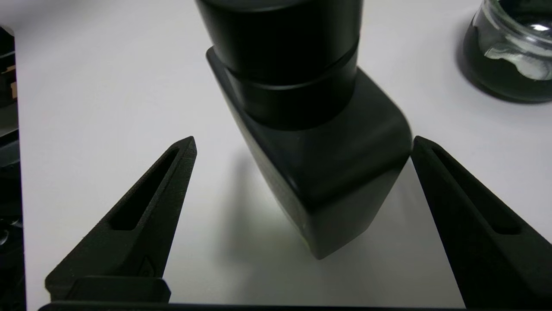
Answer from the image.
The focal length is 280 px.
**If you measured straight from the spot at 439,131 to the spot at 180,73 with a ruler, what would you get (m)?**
about 0.206 m

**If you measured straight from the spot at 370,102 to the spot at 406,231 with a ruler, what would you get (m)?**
about 0.115 m

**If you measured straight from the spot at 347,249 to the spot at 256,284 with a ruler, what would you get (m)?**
about 0.054 m

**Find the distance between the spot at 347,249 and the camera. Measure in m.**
about 0.158 m

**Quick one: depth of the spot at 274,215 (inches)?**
about 6.8 in

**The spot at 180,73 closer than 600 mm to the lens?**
yes

